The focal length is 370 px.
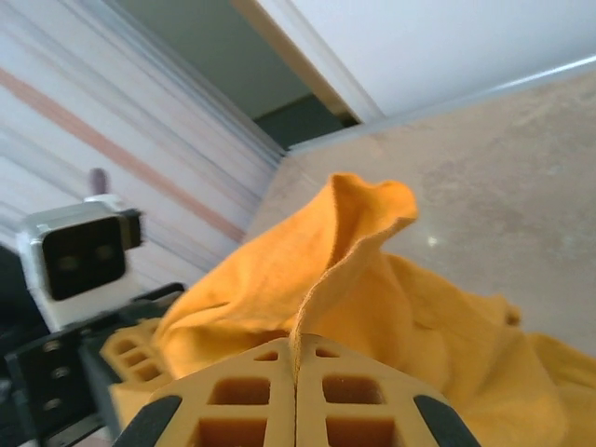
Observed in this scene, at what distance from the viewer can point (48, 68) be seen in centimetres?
69.7

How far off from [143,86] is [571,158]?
793 millimetres

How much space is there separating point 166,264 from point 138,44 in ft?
1.60

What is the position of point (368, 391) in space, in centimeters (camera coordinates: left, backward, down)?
(-1.4, -7.2, 3.3)

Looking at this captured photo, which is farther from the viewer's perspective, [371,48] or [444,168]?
[371,48]

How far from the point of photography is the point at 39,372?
0.18m

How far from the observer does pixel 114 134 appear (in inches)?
30.21

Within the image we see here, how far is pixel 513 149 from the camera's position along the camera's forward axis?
48.4cm

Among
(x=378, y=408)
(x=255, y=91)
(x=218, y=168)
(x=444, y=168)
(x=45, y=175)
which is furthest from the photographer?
(x=255, y=91)

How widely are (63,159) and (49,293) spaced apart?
63.9 cm

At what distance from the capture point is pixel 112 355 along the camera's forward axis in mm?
173

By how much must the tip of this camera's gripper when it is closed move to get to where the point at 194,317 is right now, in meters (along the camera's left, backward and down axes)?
(0.044, -0.063, 0.007)

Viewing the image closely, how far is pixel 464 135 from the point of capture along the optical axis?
561 millimetres

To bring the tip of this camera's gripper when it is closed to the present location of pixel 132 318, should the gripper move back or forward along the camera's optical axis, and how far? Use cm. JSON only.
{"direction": "forward", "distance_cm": 10.8}

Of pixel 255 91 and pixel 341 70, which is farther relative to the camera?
pixel 255 91

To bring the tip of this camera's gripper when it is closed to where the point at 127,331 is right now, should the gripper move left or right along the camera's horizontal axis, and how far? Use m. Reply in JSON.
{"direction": "left", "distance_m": 0.088}

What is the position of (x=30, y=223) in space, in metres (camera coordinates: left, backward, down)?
(0.132, -0.180, 0.001)

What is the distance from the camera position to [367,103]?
32.55 inches

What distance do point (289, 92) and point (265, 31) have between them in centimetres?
250.8

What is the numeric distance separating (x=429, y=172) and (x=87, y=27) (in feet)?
2.38

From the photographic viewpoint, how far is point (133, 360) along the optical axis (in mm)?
175

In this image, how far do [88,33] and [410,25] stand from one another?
0.63 meters

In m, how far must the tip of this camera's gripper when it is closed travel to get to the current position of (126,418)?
0.11

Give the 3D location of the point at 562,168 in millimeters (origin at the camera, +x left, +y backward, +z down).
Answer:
(-311, -423, -62)

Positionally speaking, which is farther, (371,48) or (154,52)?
(154,52)

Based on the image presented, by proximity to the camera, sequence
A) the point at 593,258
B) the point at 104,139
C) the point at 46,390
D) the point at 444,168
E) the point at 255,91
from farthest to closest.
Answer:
1. the point at 255,91
2. the point at 104,139
3. the point at 444,168
4. the point at 593,258
5. the point at 46,390

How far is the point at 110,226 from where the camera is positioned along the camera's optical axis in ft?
0.64
